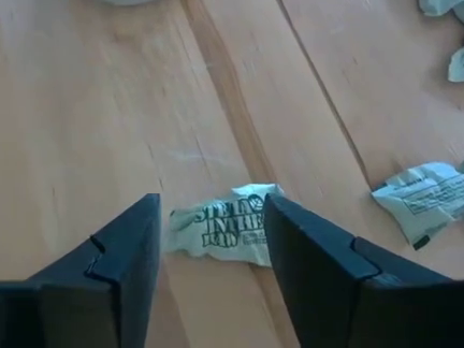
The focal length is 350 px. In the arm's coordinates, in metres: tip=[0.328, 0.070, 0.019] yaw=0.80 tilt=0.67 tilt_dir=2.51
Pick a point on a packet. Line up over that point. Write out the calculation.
Packet: pixel (429, 196)
Going straight down, the gripper lands at: (221, 220)
Gap right in the picture: about 0.077 m
Gap up in the picture: about 0.009 m
Picture right, in the arm's axes = (cos(yaw), sin(yaw)) = (cos(0.80), sin(0.80)) = (0.697, 0.717)
Picture up, in the arm's axes = (-sin(yaw), cos(yaw)) = (-0.717, 0.697)
Move = gap right * picture right + gap up * picture up = 0.077 * (0.697, 0.717) + 0.009 * (-0.717, 0.697) = (0.047, 0.061) m
Target = tip + move = (0.328, 0.070) + (0.047, 0.061) = (0.375, 0.131) m
Distance to move = sqrt(0.047^2 + 0.061^2) = 0.077 m
Already lined up (within 0.02 m)? 0.077 >= 0.02, so no
